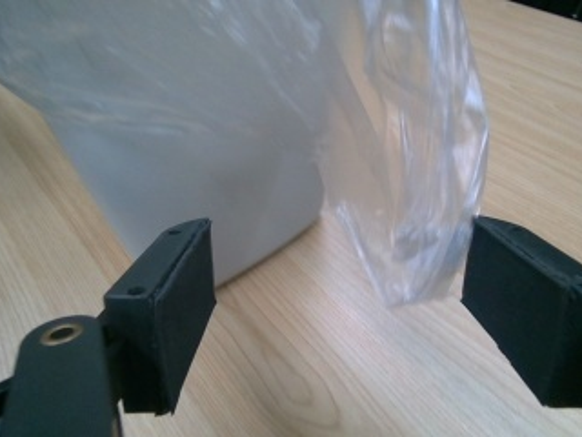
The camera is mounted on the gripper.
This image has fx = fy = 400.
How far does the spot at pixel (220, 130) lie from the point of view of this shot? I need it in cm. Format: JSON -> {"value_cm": 15.0}
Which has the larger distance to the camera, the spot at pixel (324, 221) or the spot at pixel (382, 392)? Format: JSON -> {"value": "spot at pixel (324, 221)"}
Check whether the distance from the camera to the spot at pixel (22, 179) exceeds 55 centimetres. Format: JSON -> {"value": false}
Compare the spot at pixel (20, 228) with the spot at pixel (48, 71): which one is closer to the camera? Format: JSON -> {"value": "spot at pixel (48, 71)"}
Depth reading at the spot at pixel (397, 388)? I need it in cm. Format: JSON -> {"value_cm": 16.5}
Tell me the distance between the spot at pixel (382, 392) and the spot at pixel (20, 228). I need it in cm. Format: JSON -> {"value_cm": 21.0}
